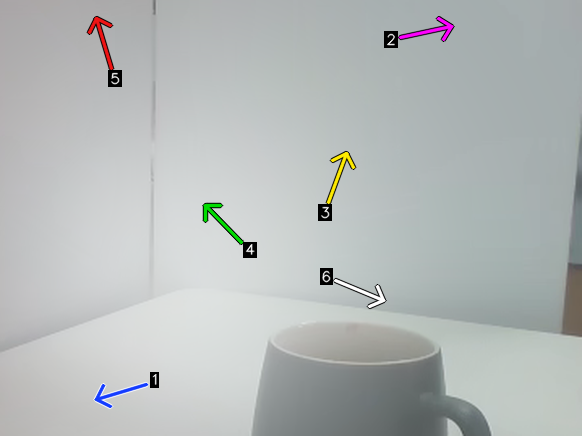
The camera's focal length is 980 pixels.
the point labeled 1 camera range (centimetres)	63.6
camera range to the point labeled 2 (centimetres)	87.3
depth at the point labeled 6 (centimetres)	93.0
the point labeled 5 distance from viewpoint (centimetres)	84.4
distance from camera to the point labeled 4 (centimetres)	97.1
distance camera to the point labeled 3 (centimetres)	92.0
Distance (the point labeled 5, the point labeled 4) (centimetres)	21.5
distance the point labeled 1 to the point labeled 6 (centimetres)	36.5
